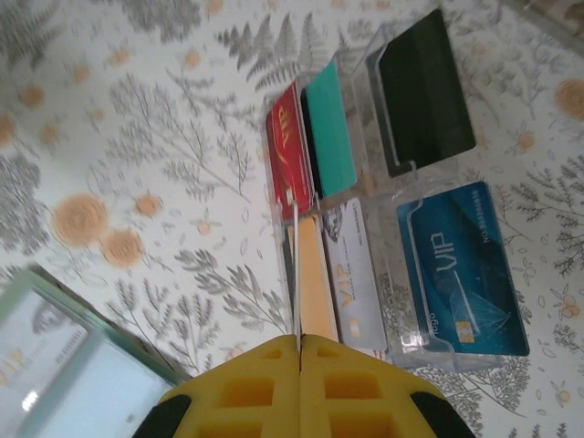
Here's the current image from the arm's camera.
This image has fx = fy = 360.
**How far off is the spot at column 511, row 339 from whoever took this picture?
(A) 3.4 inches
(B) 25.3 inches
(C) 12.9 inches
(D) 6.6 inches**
(D) 6.6 inches

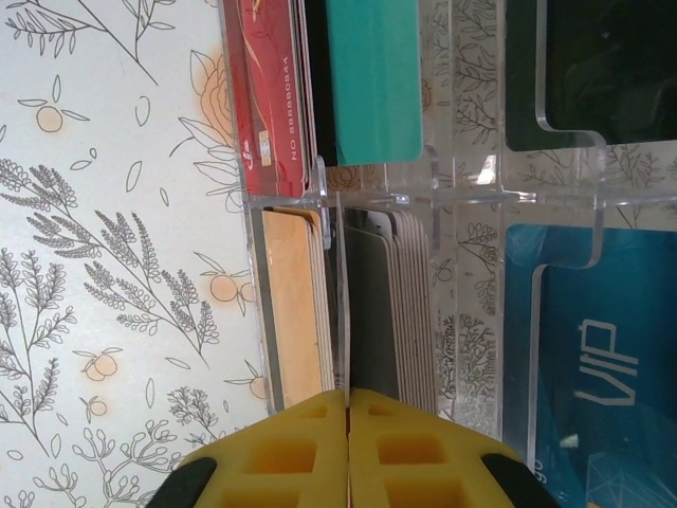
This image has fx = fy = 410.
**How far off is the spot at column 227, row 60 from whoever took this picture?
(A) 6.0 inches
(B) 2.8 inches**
(A) 6.0 inches

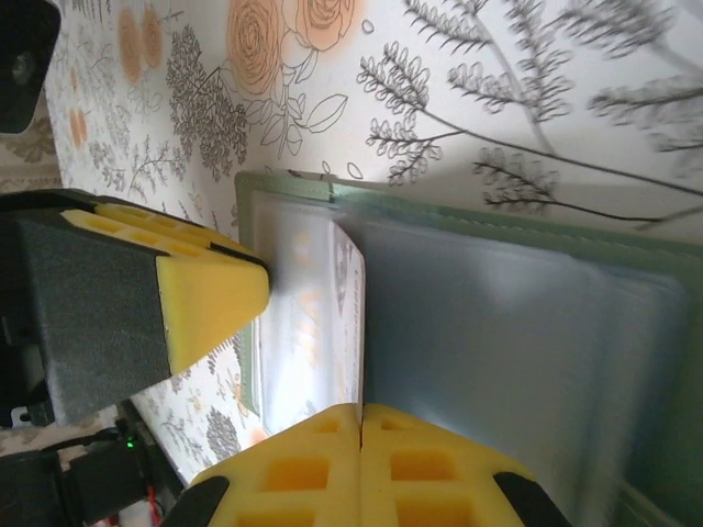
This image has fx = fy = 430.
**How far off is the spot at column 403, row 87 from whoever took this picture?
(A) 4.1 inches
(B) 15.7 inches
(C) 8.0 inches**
(A) 4.1 inches

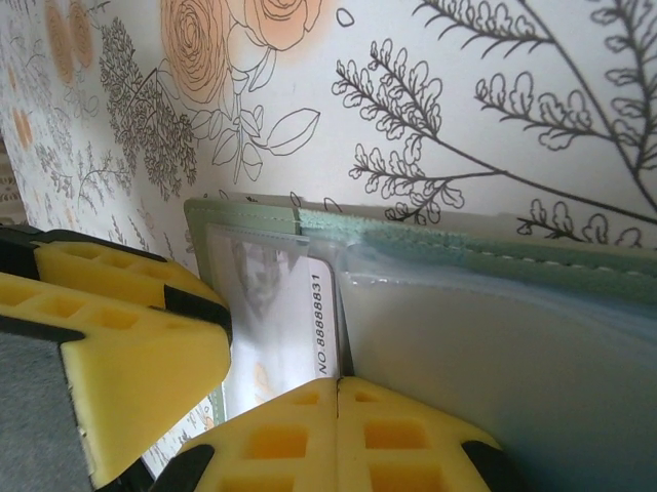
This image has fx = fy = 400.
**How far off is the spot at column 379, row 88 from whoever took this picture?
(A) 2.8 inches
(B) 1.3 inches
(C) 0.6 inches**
(A) 2.8 inches

